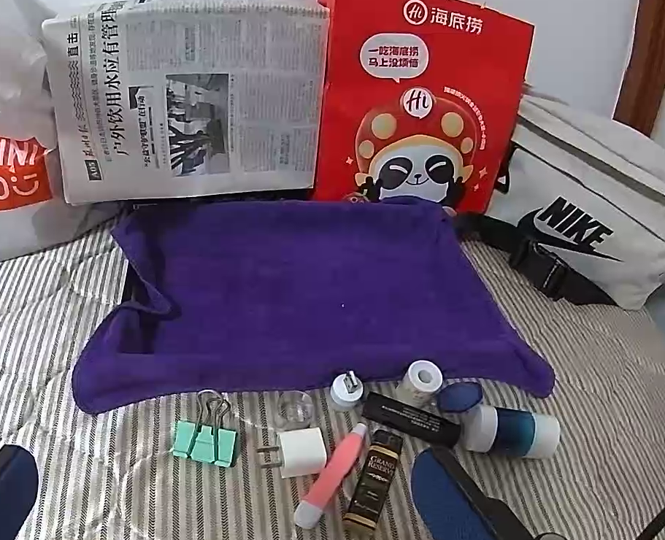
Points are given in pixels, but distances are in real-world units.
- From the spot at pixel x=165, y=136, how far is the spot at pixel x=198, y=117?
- 3.8cm
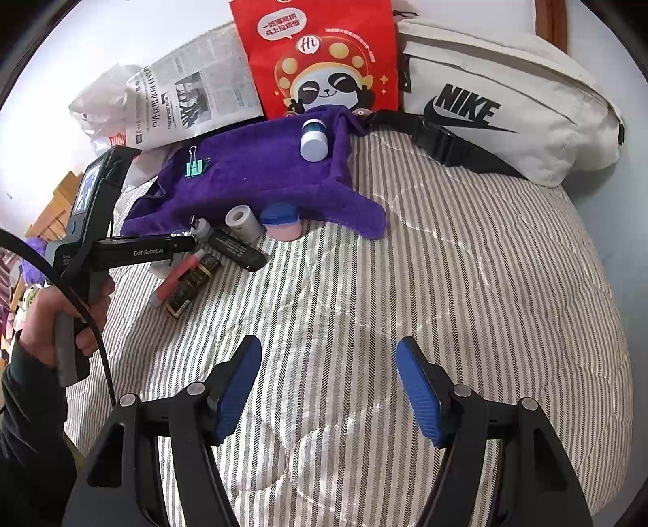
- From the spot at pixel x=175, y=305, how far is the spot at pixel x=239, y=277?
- 7.6cm
